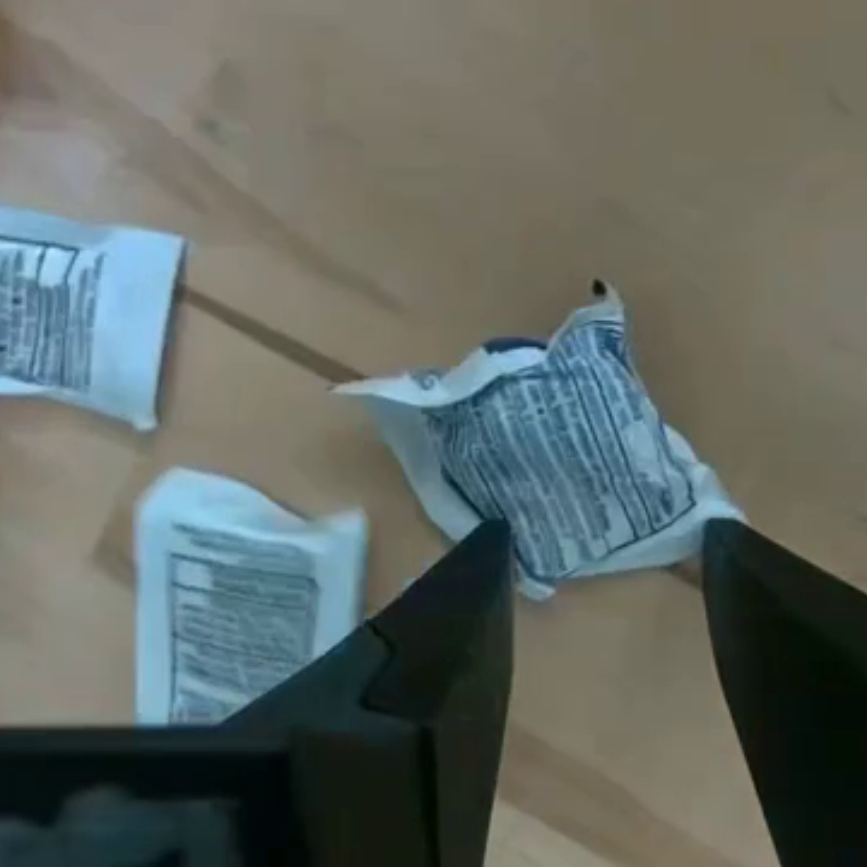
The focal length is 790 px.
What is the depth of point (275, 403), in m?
0.117
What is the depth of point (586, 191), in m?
0.110
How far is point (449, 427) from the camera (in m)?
0.108
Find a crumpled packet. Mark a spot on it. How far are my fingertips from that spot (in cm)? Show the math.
Where the fingertips would meet: pixel (623, 567), depth ≈ 10.9 cm
Crumpled packet: pixel (557, 470), depth ≈ 10.7 cm
Forward = object depth − fingertip depth = 10.7 − 10.9 = -0.2 cm
Right of the fingertips ≈ -0.9 cm
Down from the fingertips ≈ -1.3 cm
Straight-line distance = √(forward² + right² + down²) = √((-0.2)² + (-0.9)² + (-1.3)²) = 1.6 cm
